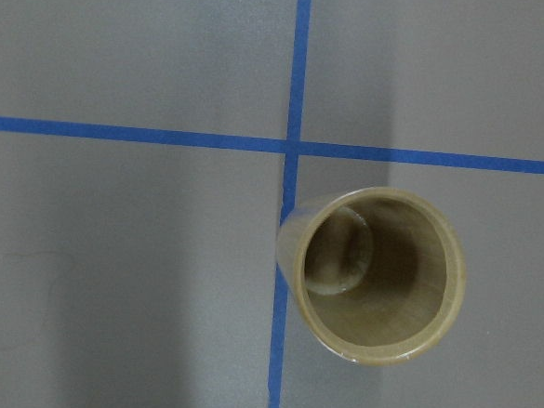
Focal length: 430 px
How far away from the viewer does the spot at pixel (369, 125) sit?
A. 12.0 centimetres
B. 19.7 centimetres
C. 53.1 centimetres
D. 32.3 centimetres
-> D. 32.3 centimetres
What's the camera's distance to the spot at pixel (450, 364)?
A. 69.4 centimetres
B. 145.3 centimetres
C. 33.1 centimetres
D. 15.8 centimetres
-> C. 33.1 centimetres
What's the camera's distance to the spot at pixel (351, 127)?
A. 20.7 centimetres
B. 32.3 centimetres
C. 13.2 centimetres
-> B. 32.3 centimetres
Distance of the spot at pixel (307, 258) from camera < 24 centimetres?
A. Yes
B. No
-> B. No
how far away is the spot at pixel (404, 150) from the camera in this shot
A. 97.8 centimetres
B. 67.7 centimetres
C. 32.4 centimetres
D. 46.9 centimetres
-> C. 32.4 centimetres
